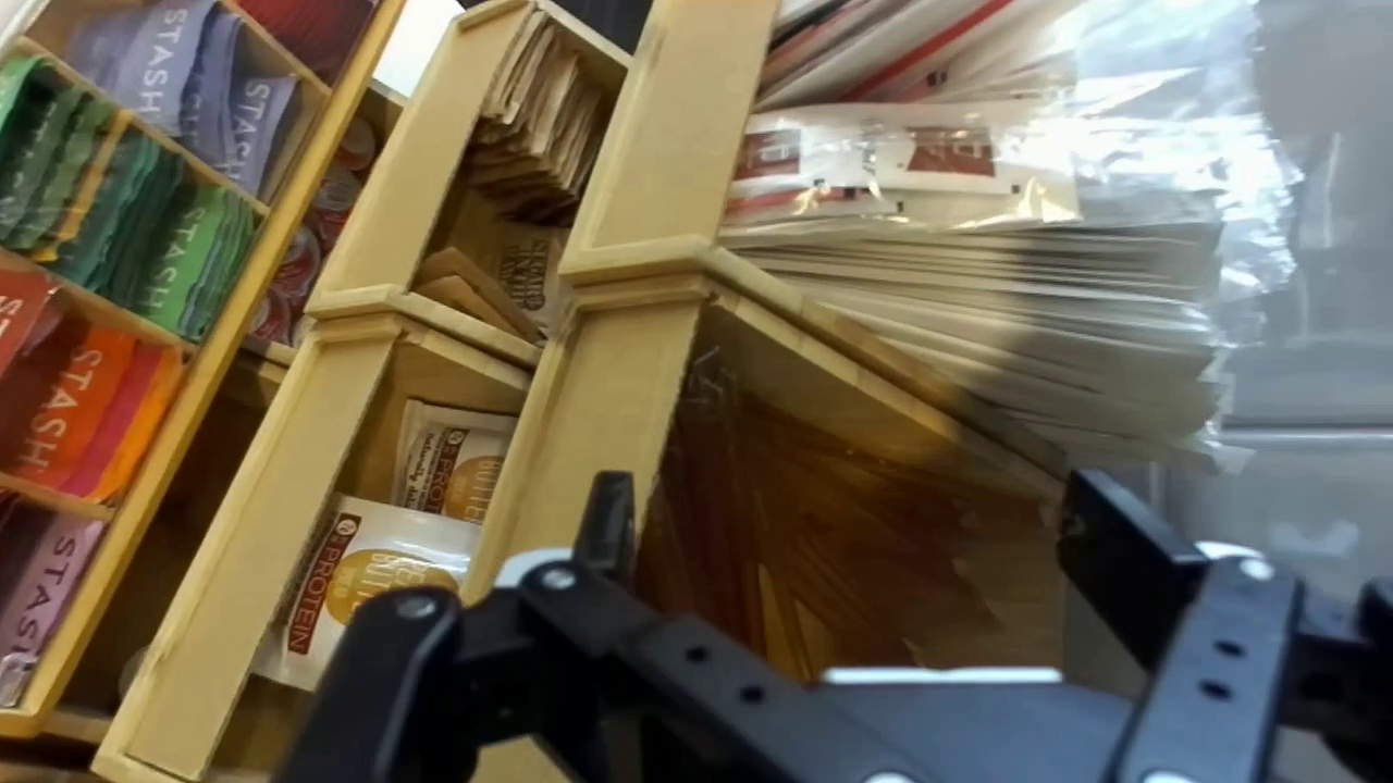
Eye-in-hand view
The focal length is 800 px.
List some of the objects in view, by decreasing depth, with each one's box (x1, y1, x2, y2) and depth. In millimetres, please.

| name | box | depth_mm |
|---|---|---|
| purple tea bag packet | [221, 76, 298, 194] | 339 |
| purple tea bag packet | [180, 9, 244, 165] | 320 |
| white paper packet | [392, 400, 517, 524] | 318 |
| green tea bag packet | [132, 186, 225, 332] | 314 |
| purple tea bag packet | [111, 0, 214, 137] | 309 |
| red tea bag packet | [86, 349, 183, 502] | 305 |
| purple tea bag packet | [66, 8, 147, 92] | 301 |
| green tea bag packet | [107, 148, 185, 308] | 297 |
| wooden organizer box | [0, 0, 405, 743] | 296 |
| red tea bag packet | [3, 327, 136, 489] | 292 |
| white paper packet | [254, 495, 481, 691] | 291 |
| purple tea bag packet | [0, 506, 104, 656] | 282 |
| green tea bag packet | [5, 99, 112, 252] | 281 |
| red tea bag packet | [0, 269, 62, 376] | 268 |
| green tea bag packet | [0, 88, 90, 247] | 266 |
| green tea bag packet | [0, 57, 40, 154] | 263 |
| wooden organizer box | [94, 313, 530, 783] | 243 |

